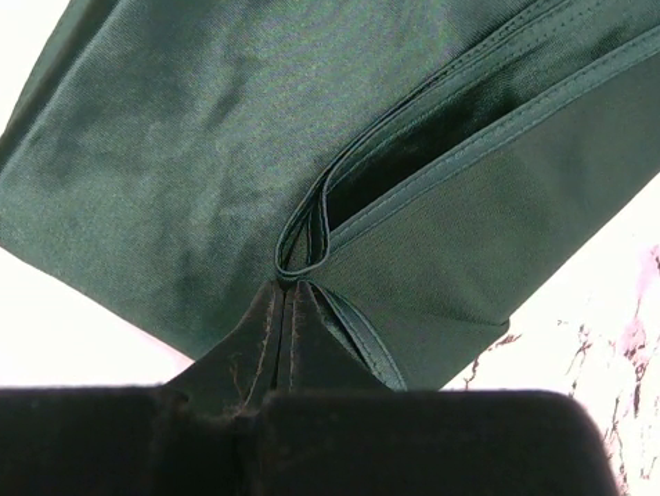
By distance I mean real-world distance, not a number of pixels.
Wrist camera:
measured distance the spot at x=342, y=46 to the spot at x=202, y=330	10.6 cm
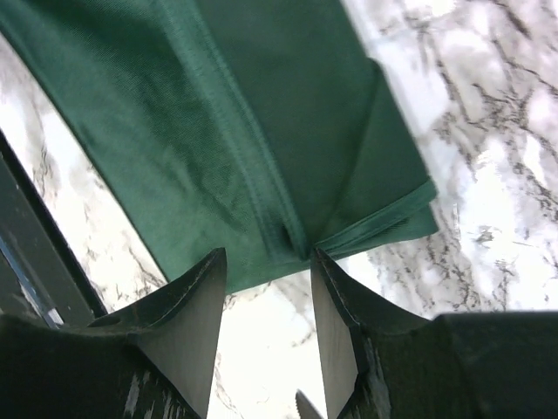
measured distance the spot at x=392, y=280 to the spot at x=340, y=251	3.8 cm
